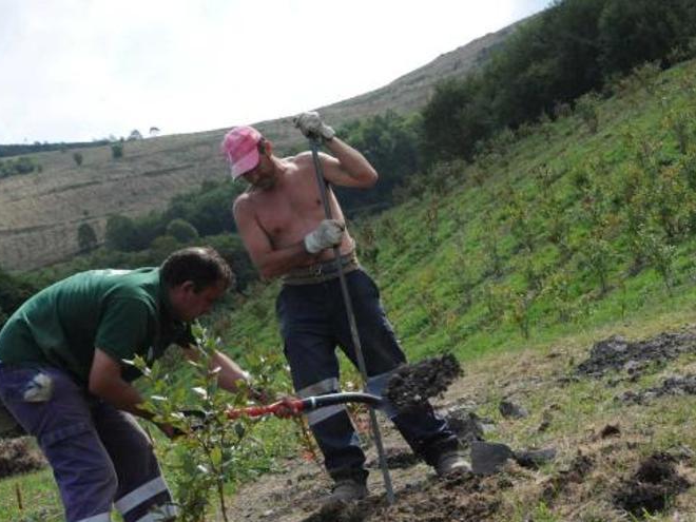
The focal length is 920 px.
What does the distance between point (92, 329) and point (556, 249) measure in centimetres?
1291

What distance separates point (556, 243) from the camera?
617 inches

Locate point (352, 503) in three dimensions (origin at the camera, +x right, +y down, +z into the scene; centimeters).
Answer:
(2, 117, 444)

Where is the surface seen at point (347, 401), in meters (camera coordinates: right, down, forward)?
(0.00, 0.64, 4.19)

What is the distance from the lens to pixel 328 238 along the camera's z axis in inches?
177

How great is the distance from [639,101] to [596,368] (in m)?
19.1

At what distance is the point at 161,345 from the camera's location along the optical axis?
4.09 m

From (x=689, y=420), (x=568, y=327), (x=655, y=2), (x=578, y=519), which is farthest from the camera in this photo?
(x=655, y=2)

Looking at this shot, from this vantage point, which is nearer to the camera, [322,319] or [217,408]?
[217,408]

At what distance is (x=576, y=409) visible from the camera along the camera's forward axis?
5.49m

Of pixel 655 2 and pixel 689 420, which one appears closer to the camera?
pixel 689 420

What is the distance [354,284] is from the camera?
15.6ft

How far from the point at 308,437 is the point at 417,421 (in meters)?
1.58

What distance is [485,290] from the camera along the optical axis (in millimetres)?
16186

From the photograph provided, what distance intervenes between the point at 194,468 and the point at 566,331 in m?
7.89

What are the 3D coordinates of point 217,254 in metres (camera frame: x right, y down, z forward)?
(-0.55, -0.03, 3.87)

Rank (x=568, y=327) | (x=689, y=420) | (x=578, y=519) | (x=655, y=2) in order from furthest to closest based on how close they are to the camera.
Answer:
1. (x=655, y=2)
2. (x=568, y=327)
3. (x=689, y=420)
4. (x=578, y=519)

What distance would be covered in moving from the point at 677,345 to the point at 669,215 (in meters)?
6.69

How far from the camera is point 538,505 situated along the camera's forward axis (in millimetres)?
3688

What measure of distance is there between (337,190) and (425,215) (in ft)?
136

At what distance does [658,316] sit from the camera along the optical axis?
8.86 metres

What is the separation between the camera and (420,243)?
80.0 ft

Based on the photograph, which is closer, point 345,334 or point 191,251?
point 191,251
